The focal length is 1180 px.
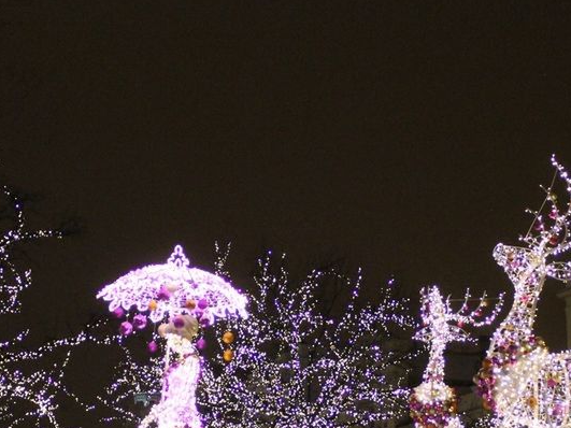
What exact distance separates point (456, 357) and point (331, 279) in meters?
14.3

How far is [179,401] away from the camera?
1841 cm

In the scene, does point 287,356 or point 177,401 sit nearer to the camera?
point 177,401

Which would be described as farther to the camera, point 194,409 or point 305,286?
point 305,286

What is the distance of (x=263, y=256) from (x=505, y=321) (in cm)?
2147

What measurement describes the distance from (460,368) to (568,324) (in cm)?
1082

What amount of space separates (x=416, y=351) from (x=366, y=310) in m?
3.20

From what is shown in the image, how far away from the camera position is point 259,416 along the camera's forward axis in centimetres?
3797

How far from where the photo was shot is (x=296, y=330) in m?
39.1

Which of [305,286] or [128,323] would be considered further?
[305,286]

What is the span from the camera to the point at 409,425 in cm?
4866

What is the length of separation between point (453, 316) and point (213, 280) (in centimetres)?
480

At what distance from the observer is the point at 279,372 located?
125ft

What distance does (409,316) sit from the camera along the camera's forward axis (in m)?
40.2

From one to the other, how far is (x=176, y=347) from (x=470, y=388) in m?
31.3

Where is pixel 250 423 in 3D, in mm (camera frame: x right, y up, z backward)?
(-1148, -6765, -37762)

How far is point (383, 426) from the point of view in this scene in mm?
45318

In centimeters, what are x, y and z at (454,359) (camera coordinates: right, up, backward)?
(760, -657, -5290)

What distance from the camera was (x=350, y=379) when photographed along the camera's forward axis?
38.1 meters

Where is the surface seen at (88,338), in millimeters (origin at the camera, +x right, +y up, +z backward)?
(-5454, -3441, -32387)

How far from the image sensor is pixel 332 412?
37.4m
